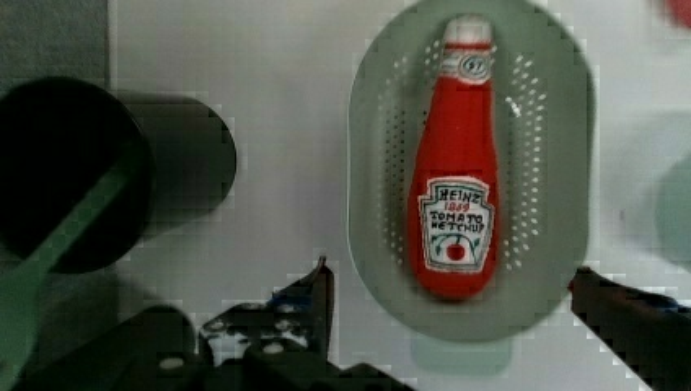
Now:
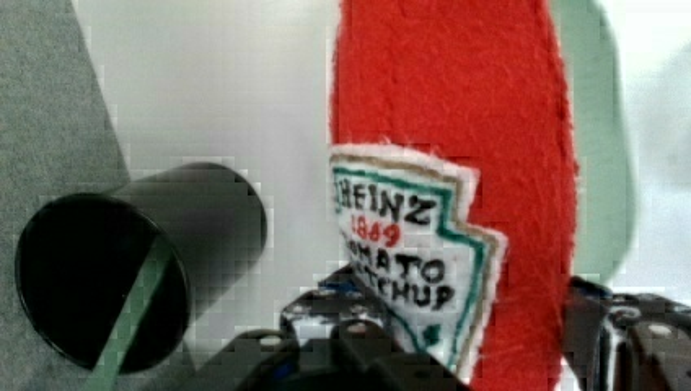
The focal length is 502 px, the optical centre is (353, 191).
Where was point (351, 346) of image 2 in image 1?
on the gripper
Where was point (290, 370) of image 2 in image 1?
on the gripper
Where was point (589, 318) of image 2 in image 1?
on the gripper
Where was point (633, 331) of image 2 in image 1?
on the gripper
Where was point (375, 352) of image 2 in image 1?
on the gripper
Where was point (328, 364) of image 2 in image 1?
on the gripper
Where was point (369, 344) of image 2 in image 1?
on the gripper
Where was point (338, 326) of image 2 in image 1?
on the gripper
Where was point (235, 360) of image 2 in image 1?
on the gripper
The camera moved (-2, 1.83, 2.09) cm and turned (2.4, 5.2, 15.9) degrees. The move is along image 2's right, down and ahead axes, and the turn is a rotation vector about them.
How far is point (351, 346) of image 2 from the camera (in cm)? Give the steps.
Same point in image 1: it moves with the camera, so can't triangulate
Depth by eye ~ 10.3 cm
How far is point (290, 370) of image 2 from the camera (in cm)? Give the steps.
Same point in image 1: it moves with the camera, so can't triangulate
Depth by eye ~ 10.1 cm
